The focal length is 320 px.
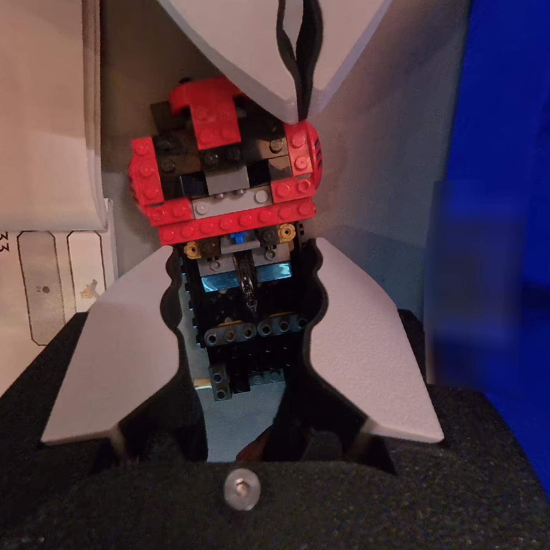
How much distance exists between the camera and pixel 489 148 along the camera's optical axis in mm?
113

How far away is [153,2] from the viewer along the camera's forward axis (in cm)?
12.3

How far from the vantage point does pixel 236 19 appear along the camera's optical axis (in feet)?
0.238

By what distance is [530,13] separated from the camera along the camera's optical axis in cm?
9.8

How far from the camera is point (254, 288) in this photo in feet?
0.450

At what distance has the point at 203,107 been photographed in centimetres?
10.8

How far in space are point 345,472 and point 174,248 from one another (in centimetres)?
9.2

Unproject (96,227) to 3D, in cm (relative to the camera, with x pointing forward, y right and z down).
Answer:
(12.7, -7.7, -2.0)

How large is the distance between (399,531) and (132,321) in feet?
0.237

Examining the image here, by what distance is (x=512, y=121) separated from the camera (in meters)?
0.102

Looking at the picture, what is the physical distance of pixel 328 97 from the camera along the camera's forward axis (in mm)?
103

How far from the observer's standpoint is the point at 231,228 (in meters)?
0.124

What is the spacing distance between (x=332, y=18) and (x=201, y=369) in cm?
14.1

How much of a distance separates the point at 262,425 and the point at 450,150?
152 mm

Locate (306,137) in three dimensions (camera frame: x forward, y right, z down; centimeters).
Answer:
(11.6, 1.0, -5.0)

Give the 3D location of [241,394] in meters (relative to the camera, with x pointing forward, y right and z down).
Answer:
(0.155, -0.018, 0.058)
